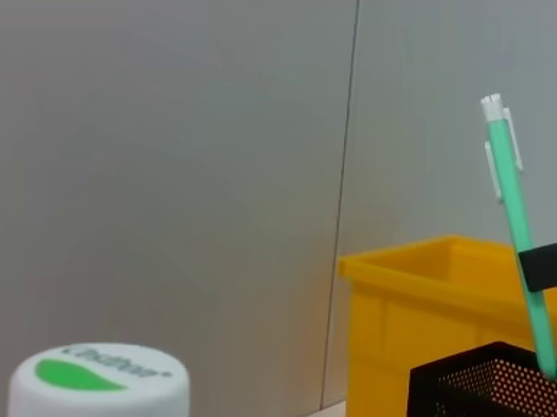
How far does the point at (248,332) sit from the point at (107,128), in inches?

6.6

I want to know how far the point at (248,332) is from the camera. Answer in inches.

20.9

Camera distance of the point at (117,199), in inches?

17.2

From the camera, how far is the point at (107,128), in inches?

16.7

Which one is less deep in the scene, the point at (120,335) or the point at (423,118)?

point at (120,335)

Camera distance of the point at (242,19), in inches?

18.9

